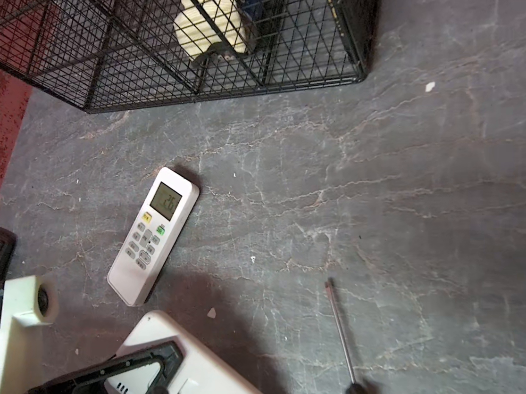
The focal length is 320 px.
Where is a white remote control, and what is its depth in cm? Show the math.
Location: (173, 194)
Edge pixels: (120, 297), (182, 177)
Apparent size = sqrt((182 - 120)^2 + (297 - 177)^2) = 135 px
Actual size: about 12.9 cm
Distance = focal length * actual size / apparent size = 320 * 12.9 / 135 = 30.6 cm
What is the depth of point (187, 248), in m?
0.31
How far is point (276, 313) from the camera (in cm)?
25.2
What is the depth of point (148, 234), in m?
0.32
